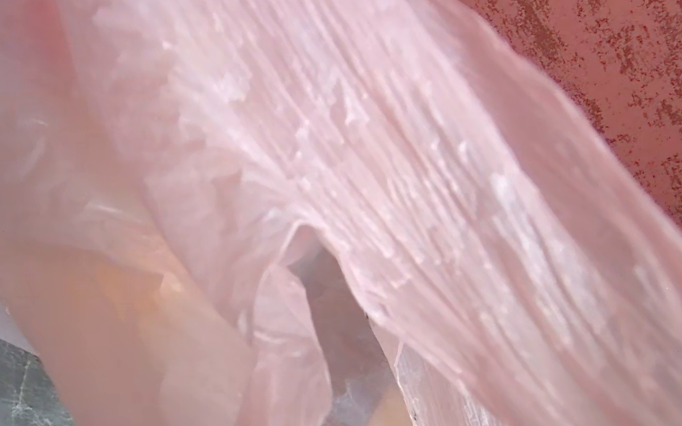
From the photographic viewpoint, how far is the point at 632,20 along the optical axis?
1.972ft

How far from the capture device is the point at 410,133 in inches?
2.88

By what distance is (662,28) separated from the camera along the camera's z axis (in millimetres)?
606

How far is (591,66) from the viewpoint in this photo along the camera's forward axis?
2.125 ft

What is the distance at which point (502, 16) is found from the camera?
61.0cm

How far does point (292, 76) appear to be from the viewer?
7.2 cm

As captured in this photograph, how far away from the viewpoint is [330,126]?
7.3 cm

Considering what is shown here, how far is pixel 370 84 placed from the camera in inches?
2.86

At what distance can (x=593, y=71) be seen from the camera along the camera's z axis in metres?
0.652
